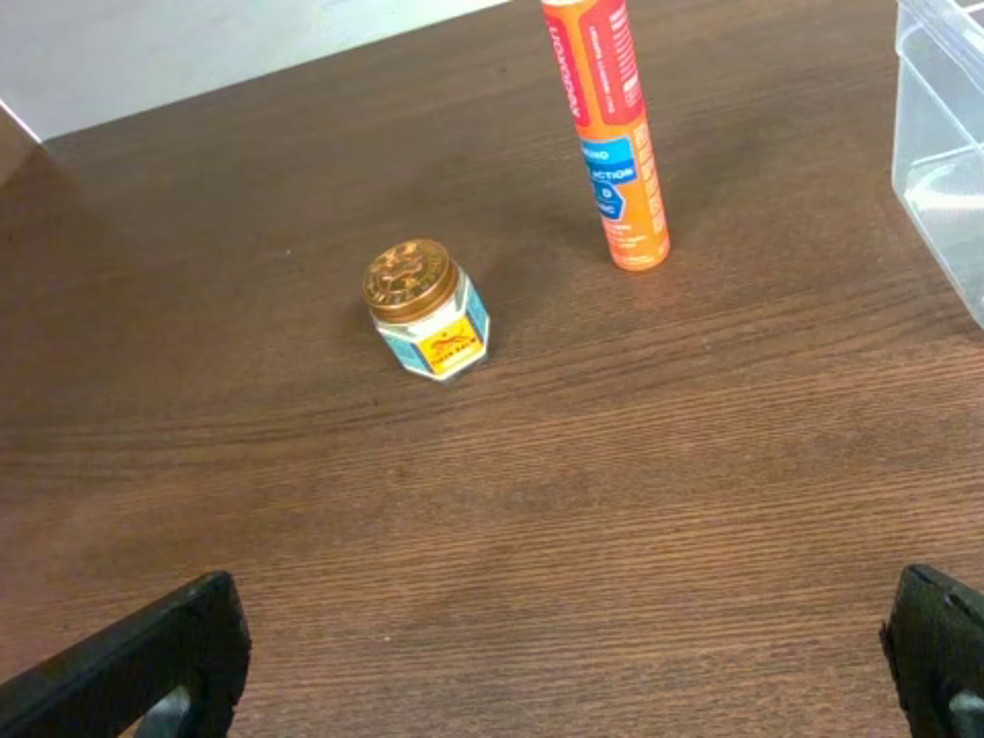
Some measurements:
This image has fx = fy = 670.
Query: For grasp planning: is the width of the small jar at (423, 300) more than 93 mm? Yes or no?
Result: No.
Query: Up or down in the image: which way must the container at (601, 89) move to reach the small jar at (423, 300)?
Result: down
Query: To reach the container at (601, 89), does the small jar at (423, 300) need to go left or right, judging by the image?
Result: right
